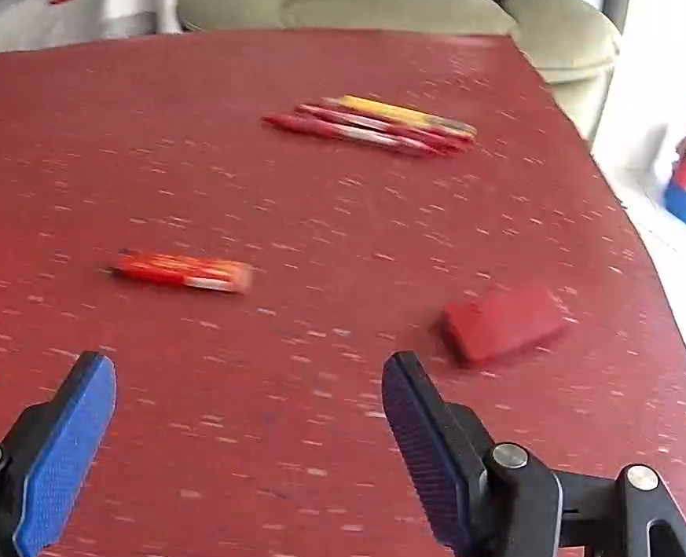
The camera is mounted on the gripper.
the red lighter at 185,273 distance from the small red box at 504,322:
17.1 cm
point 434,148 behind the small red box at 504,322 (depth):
11.3 cm
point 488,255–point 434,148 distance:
10.8 cm
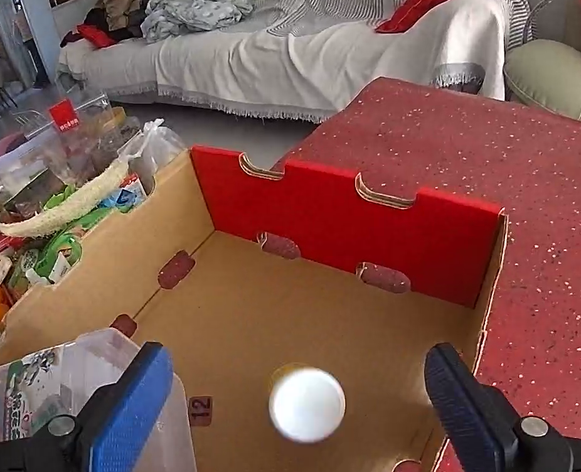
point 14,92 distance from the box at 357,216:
527.3 cm
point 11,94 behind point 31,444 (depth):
365.3 cm
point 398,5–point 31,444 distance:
168.7 cm
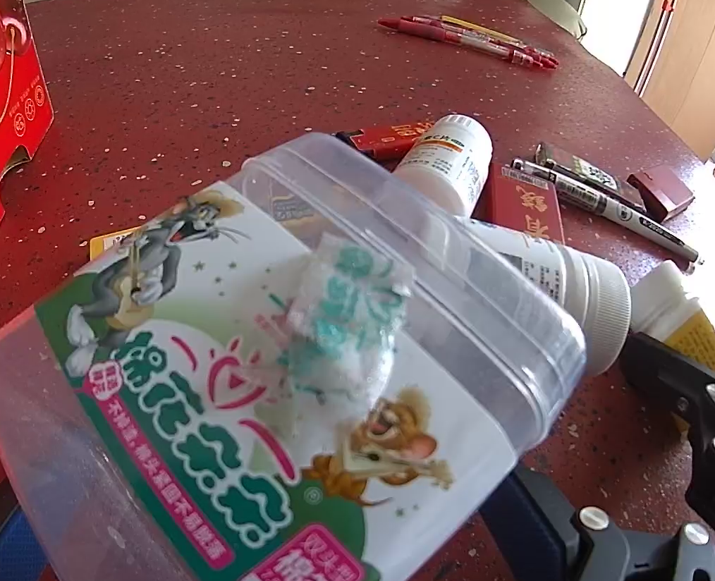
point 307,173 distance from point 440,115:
18.0 cm
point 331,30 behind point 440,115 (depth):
6.6 cm
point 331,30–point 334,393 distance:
32.0 cm
